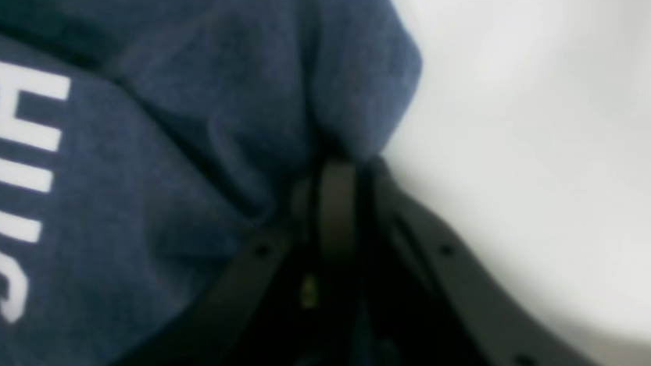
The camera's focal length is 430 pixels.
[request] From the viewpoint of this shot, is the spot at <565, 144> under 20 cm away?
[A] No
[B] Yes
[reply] B
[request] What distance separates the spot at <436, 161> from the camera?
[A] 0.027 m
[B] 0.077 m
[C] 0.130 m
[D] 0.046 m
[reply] C
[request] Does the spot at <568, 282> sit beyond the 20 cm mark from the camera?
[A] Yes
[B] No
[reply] B
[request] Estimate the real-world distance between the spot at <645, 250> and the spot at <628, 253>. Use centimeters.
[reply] 0.4 cm
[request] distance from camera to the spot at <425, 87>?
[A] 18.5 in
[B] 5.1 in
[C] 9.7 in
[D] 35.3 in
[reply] B
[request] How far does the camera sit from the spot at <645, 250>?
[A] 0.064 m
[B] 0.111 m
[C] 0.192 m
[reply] B
